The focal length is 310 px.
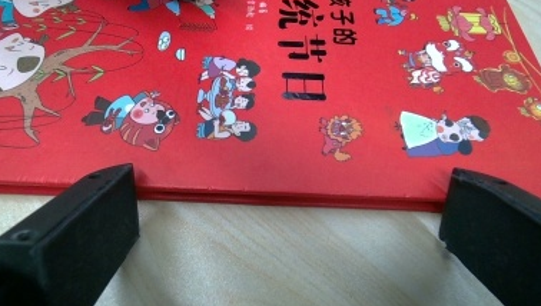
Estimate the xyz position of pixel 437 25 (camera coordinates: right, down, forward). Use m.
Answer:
(0.063, -0.049, 0.119)

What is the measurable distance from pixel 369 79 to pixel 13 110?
112mm

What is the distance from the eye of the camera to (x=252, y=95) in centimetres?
9.8

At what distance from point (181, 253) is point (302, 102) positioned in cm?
5.9

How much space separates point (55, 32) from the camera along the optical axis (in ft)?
0.353

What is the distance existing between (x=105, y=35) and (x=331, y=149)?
0.088m

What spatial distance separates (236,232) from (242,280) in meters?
0.014

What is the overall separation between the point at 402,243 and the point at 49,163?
0.352 ft

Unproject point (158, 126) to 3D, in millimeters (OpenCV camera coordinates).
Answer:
(-33, -8, 91)

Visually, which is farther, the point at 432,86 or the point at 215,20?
the point at 215,20

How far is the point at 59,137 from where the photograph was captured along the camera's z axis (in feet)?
0.290

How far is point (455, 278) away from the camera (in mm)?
94

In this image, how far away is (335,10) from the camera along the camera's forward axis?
4.96 inches

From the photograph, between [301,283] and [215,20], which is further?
[215,20]

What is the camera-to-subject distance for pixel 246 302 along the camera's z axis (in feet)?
0.287

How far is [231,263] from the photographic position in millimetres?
92

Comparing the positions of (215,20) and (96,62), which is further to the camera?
(215,20)

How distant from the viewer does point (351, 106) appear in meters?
0.097

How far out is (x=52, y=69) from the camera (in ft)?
0.326

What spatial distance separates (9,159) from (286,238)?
8.4cm

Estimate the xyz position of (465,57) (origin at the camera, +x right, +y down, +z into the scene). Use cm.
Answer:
(6.7, -3.3, 10.9)
